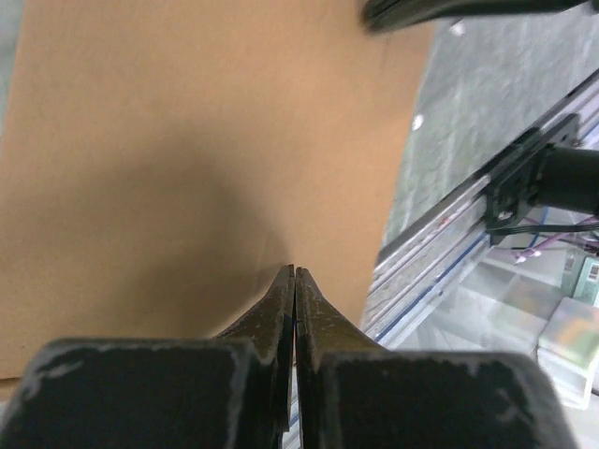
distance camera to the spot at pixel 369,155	17.6 cm.
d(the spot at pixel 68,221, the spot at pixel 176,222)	3.2 cm.
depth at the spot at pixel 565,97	43.4 cm.
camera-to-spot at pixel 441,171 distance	28.6 cm.
